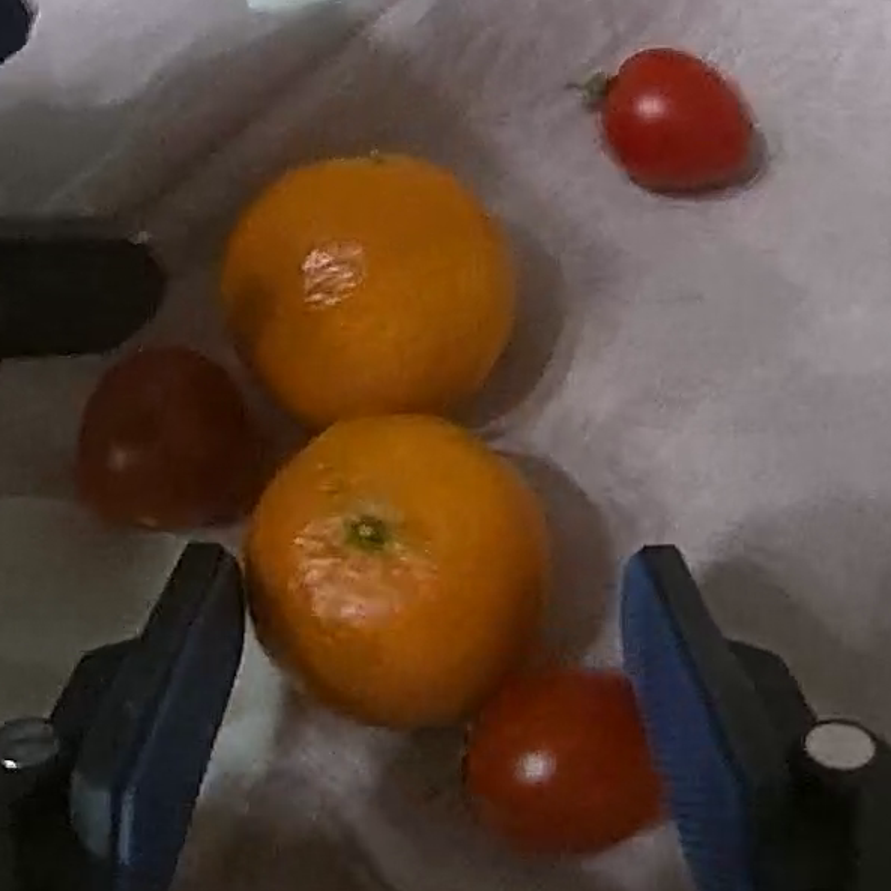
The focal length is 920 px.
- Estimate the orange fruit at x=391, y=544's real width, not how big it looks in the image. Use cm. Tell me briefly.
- 4.0 centimeters
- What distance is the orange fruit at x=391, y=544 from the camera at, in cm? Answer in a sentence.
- The depth is 11.2 centimeters.
